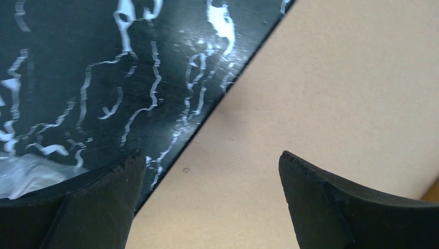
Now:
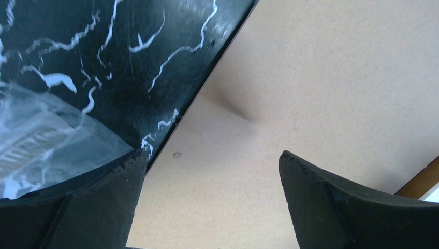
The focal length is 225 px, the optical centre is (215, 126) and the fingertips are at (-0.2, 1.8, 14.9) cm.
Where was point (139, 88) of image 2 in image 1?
[114, 145]
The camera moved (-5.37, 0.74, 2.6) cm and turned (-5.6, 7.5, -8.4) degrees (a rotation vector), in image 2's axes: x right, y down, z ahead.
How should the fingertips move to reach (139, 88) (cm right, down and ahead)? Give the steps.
Match in image 1: (114, 145)
Lens distortion: small
Corrected for the turn = (114, 145) rotated by (5.6, -7.5, 8.4) degrees = (76, 105)
Parallax in x = 76 - 139 = -63 px
Pixels from centre = 76 - 215 = -139 px
Depth = (focal length * move right - pixels from centre * move ahead) / parallax = (225 * (-5.37) - (-139) * 2.6) / (-63) = (-1208.25 - (-361.4)) / (-63) = -846.85 / (-63) = 13.4 cm
Right of the camera = (x - centre x) * depth / focal length = (139 - 215) * 13.4 / 225 = -4.5 cm
Down from the camera = (y - centre y) * depth / focal length = (88 - 126) * 13.4 / 225 = -2.3 cm
Offset = (right, down, depth) - fingertips = (-4.5, -2.3, 13.4) - (-0.2, 1.8, 14.9) = (-4.3, -4.1, -1.5) cm
Would the fingertips close on that exact spot? no
